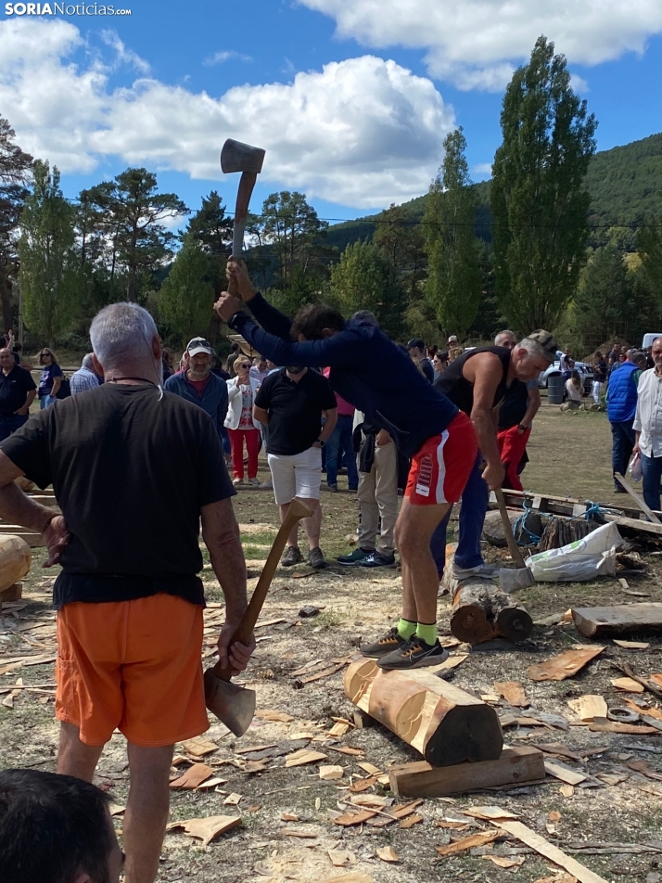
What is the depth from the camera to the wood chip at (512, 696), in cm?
523.8
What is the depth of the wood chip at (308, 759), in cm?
441.6
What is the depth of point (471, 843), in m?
3.549
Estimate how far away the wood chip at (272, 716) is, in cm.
495.7
